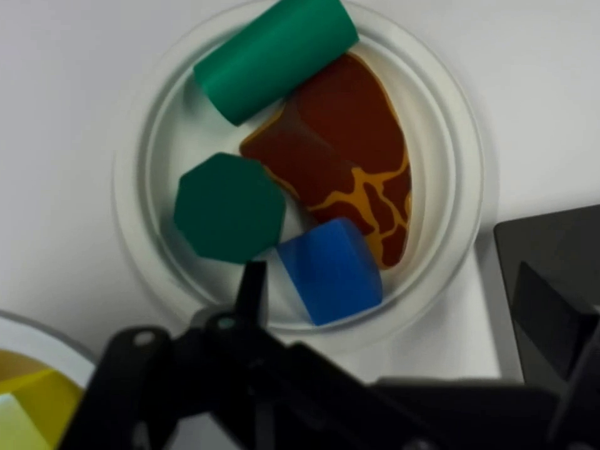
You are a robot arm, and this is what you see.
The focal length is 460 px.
farther from camera: the spot at column 230, row 207 or the white plate at column 462, row 182? -> white plate
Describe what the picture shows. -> A white plate on a pale surface holds a toy steak, two green blocks and a blue block, with black gripper parts in the foreground and part of another dish with yellow contents at the lower left.
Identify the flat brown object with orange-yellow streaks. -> It looks like a toy steak.
Give me the range from the camera to the blue block at column 332, row 272. [cm] Number only. -> 16.9
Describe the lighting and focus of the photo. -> Dim lighting, slightly soft focus.
What's the spatial distance between the spot at column 275, row 59 and the brown toy steak at column 351, row 124 (cm)? Number only. -> 4.1
